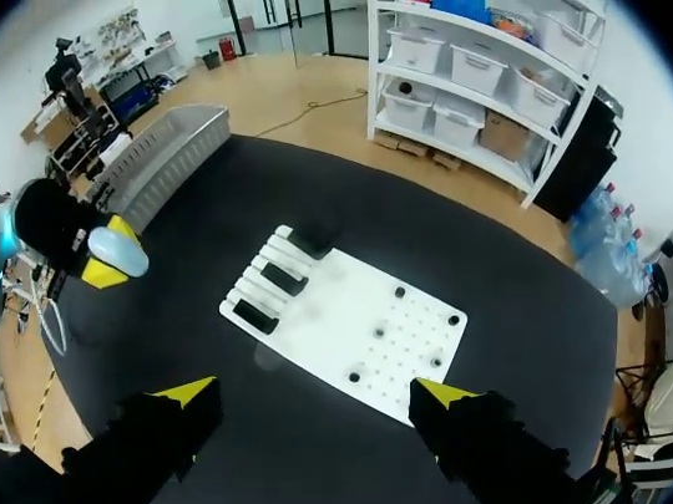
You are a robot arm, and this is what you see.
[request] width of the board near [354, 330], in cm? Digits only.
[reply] 15.7
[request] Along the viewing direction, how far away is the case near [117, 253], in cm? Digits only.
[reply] 14.2
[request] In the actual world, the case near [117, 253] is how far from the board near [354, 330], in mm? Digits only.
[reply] 261
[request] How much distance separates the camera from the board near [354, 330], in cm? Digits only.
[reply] 31.5
